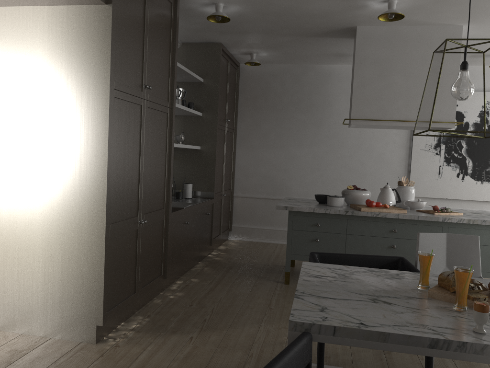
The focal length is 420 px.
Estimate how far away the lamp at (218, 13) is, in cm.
350.2
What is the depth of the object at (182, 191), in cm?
456.4
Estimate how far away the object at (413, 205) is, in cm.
395.2
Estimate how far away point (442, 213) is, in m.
3.783
